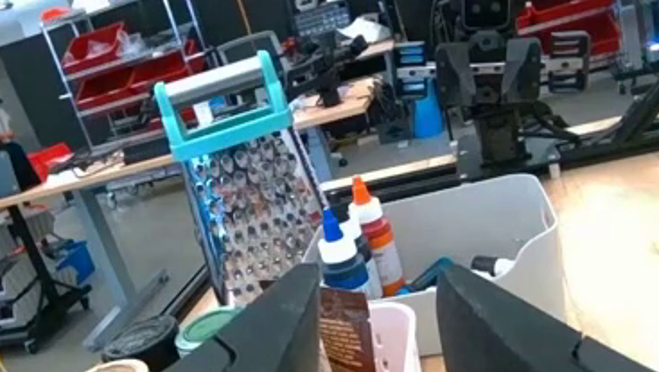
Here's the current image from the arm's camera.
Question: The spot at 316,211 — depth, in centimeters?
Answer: 55.7 cm

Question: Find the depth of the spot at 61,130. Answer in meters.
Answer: 4.987 m

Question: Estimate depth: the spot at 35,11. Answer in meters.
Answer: 4.787 m

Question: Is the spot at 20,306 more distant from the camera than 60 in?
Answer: yes

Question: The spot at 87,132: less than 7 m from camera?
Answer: yes

